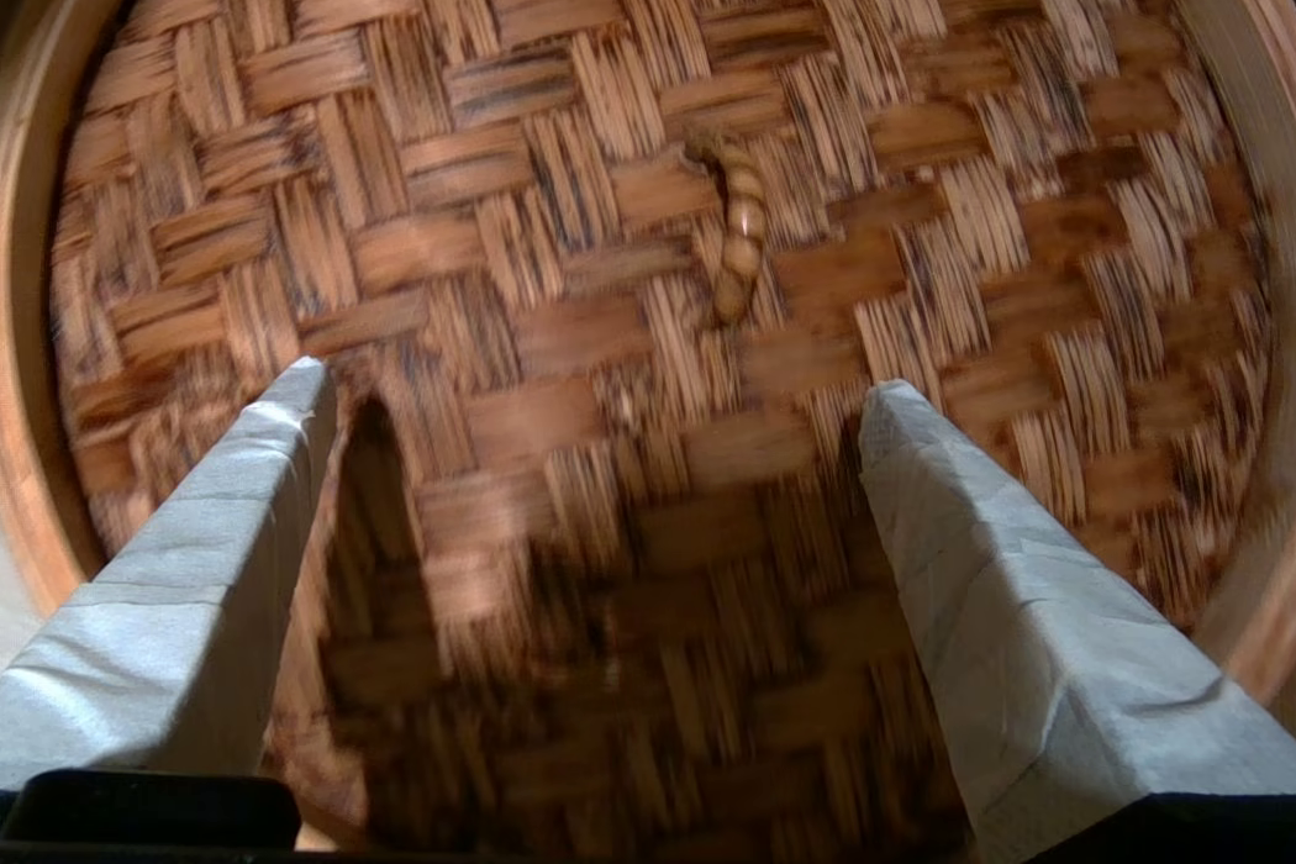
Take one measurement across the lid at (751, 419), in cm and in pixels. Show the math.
Physical span ≈ 23.5 cm
Edge pixels: (66, 419), (1271, 419)
Span in pixels = 1271 − 66 = 1205 px
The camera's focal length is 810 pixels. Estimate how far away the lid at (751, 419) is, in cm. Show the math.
Distance = focal length × physical span / span in pixels = 810 × 23.5 / 1205 = 15.8 cm
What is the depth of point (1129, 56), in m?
0.159
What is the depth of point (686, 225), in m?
0.155
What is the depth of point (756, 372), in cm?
15.3
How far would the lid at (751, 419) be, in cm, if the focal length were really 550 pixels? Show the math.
Distance = focal length × physical span / span in pixels = 550 × 23.5 / 1205 = 10.7 cm
